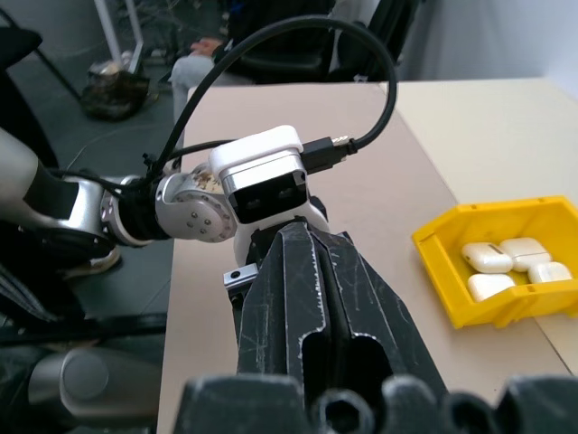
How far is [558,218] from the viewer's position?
0.397m

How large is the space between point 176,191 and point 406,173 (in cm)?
36.0

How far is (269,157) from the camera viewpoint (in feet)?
0.606

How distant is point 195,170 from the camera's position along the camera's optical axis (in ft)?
0.963

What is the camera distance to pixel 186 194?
279 millimetres

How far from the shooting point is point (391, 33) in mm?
1002

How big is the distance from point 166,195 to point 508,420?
10.89 inches

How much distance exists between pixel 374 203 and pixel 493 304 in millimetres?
193

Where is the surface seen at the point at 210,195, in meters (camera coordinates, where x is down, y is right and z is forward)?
(-0.016, -0.056, 0.273)

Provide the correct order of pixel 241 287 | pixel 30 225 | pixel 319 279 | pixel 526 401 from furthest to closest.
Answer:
1. pixel 30 225
2. pixel 241 287
3. pixel 319 279
4. pixel 526 401

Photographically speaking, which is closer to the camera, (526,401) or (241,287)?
(526,401)

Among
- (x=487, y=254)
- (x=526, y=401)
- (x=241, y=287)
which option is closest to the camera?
(x=526, y=401)

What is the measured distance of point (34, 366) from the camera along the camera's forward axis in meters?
0.425

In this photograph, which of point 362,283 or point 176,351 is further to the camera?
point 176,351

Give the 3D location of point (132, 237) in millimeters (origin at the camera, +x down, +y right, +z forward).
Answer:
(19, -140, 328)

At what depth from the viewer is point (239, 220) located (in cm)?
19.4

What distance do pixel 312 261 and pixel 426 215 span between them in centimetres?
42.5

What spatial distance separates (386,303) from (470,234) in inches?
15.40

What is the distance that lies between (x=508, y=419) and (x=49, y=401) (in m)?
0.498

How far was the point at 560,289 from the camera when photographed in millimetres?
316

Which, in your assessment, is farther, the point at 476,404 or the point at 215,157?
the point at 215,157

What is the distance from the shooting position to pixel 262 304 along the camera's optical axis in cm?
6.5

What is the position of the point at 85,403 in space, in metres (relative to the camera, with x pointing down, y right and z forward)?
(0.214, -0.228, 0.404)
